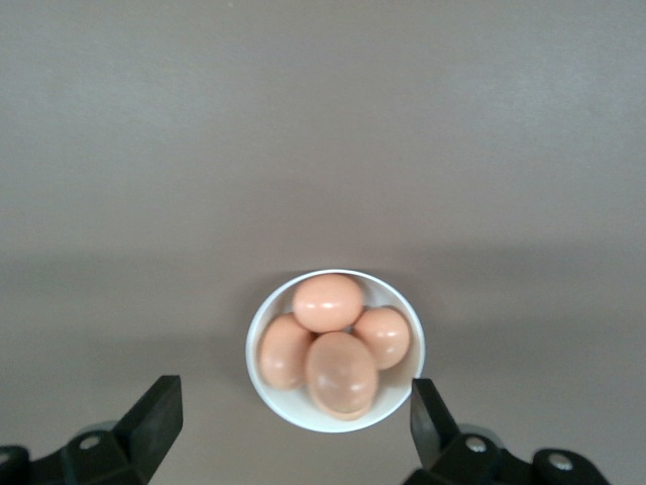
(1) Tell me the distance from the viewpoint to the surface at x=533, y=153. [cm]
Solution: 29 cm.
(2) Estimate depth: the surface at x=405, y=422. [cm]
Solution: 32 cm.
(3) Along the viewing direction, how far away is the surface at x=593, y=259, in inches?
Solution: 12 in.
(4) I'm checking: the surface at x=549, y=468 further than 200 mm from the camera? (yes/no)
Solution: No.
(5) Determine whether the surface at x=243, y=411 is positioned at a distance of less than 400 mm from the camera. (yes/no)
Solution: Yes.
